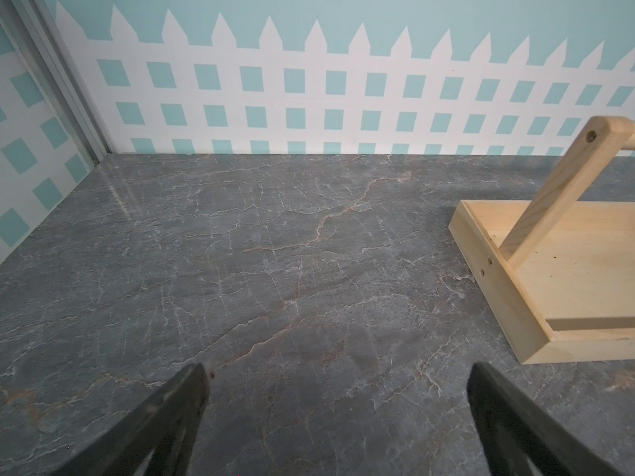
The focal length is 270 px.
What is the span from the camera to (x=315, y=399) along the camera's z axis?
183 mm

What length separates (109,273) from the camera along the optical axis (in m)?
0.25

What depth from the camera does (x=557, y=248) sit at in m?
0.28

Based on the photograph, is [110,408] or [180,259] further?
[180,259]

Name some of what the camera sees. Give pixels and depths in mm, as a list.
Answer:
- jewelry display stand (628, 346): 185 mm

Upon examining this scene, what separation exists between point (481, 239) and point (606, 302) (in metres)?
0.13

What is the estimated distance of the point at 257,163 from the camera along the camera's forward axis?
0.39m

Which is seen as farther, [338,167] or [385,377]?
[338,167]

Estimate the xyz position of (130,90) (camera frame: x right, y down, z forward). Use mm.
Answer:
(-259, -193, 379)

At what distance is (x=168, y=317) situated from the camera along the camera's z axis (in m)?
0.22

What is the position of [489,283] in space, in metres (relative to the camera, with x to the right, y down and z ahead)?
(0.157, 0.038, 0.233)

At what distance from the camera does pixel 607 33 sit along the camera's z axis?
0.35 meters

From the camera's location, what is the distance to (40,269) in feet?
0.83

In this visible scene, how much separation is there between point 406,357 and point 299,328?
86mm

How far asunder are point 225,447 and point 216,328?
2.99 inches

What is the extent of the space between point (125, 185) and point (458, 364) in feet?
1.33

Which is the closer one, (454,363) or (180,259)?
(454,363)

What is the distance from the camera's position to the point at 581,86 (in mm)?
400
